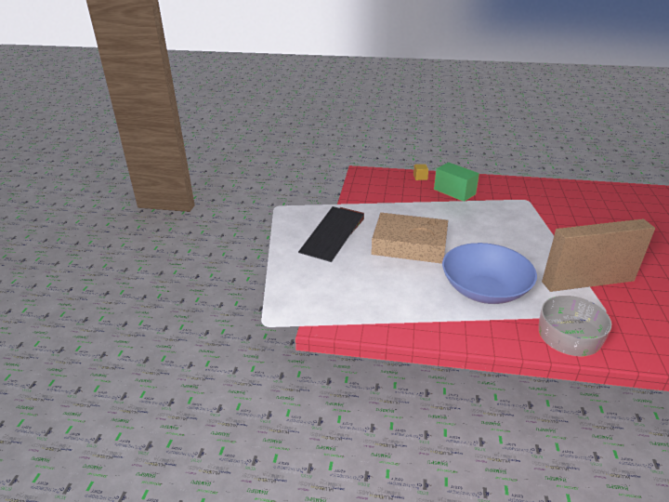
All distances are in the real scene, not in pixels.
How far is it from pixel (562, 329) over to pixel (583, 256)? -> 13.3 cm
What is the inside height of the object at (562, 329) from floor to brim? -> 3.3 cm
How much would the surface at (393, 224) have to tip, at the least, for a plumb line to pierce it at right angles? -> 0 degrees
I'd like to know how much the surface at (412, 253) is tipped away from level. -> 90 degrees
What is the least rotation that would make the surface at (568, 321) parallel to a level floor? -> 0 degrees
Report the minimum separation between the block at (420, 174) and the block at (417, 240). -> 22.6 cm
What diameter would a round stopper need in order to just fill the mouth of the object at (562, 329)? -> 9.3 cm
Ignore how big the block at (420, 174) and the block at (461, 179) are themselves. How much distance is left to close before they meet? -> 4.0 cm
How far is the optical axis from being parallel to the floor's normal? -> 55 degrees
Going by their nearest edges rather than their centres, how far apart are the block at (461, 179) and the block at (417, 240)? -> 14.9 cm
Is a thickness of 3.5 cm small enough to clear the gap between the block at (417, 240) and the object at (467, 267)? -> no
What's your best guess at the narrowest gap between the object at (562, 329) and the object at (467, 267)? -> 2.9 cm
